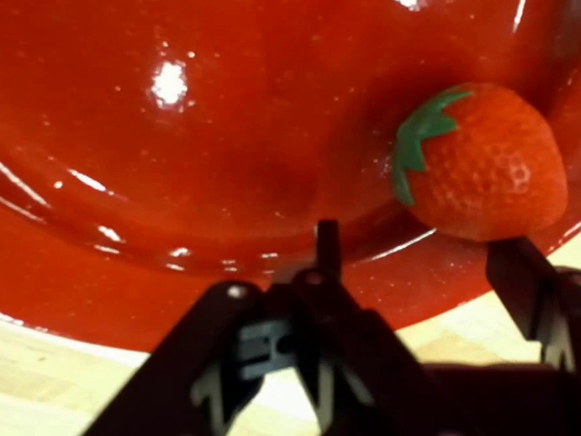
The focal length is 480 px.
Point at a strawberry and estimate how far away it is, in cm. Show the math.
Pixel: (481, 166)
Opposite edges: (392, 177), (558, 148)
Span in the image = √((558 − 392)² + (177 − 148)²) = 169 px
True span ≈ 4.6 cm
Distance = focal length × true span / span in the image = 480 × 4.6 / 169 = 13.1 cm
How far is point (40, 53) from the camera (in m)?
0.130
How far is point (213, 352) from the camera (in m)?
0.094
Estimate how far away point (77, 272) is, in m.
0.167
